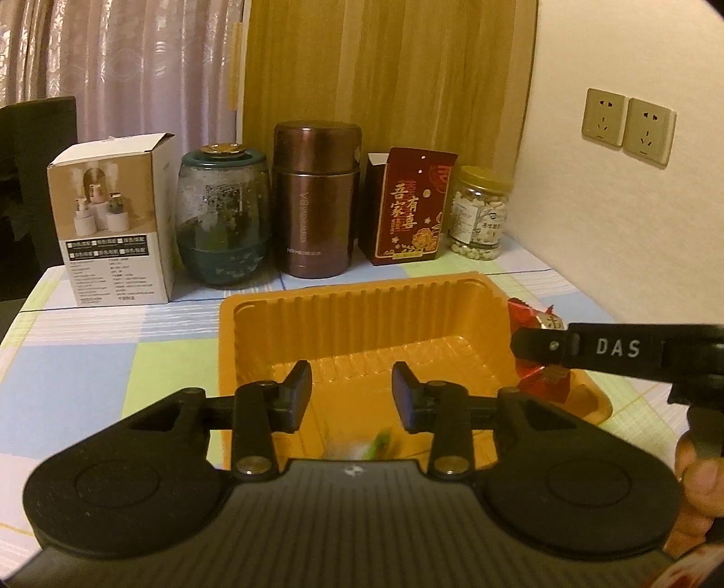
How far back from the lens is the white box near (113, 226)? (Unit: centimetres)
Answer:
About 28.9 centimeters.
How far back from the lens is the red carton near (407, 208)? (Unit: centimetres)
Answer:
About 44.5 centimeters.
How far back from the lens is the orange plastic tray near (362, 290)? (Unit: centimetres)
Answer:
About 30.7 centimeters.
How far back from the lens is the brown flask near (317, 204)? (Unit: centimetres)
Answer:
About 39.4 centimeters.
